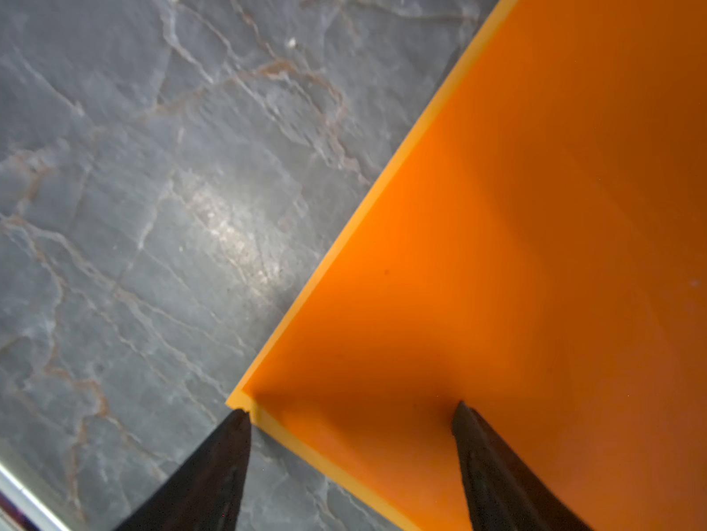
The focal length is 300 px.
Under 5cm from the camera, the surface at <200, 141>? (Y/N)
N
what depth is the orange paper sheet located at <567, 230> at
about 8.5cm
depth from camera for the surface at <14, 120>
about 8.8cm
